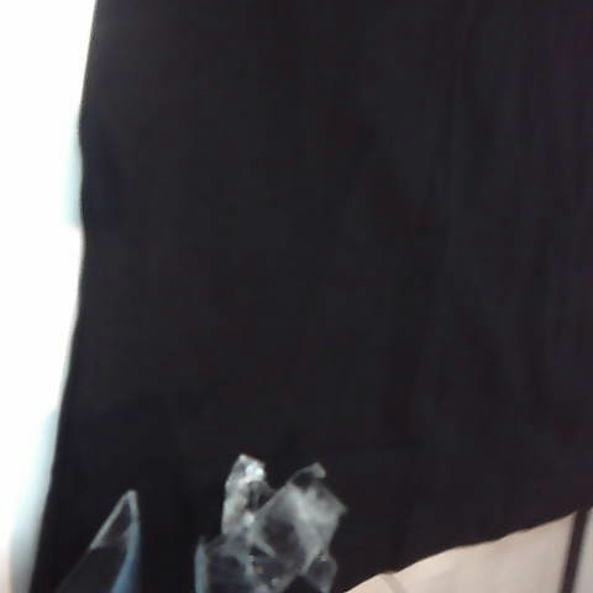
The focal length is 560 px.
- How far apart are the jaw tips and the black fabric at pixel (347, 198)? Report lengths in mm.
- I estimate 113 millimeters.
